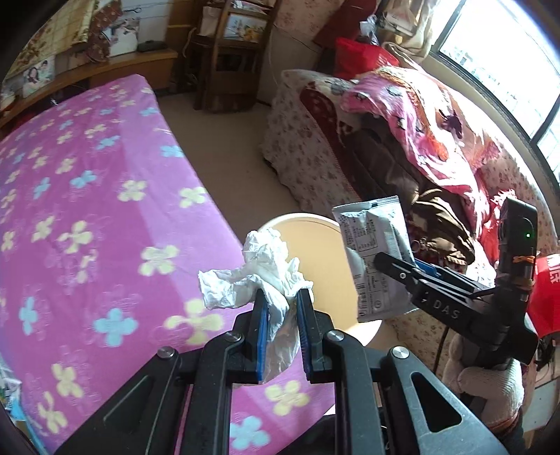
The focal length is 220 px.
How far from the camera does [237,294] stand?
11.5cm

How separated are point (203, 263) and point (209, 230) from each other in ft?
0.131

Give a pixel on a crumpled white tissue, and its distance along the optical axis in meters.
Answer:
(258, 276), 0.117 meters

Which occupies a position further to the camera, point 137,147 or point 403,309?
point 137,147

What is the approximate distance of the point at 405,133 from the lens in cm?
45.6

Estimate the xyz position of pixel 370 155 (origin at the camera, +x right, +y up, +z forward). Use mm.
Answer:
(246, 230, 514)

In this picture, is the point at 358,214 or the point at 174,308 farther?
the point at 358,214

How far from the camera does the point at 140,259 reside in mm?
182

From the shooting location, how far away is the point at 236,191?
86.2cm

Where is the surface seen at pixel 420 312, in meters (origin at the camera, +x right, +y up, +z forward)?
(0.471, -0.242, 0.579)

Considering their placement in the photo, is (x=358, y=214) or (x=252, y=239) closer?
(x=252, y=239)

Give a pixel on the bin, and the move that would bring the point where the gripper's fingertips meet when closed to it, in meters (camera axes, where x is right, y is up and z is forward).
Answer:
[314, 252], offset (0.079, 0.008, 0.343)

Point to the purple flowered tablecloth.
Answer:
(87, 210)

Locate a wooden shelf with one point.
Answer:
(231, 53)

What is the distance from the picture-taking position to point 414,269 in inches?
5.91

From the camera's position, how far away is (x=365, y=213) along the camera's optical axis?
21.0 centimetres

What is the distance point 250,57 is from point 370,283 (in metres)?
1.527

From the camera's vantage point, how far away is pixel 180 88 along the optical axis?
1194 mm

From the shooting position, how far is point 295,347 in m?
0.115

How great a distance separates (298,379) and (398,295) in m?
0.123

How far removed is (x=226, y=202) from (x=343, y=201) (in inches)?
17.47
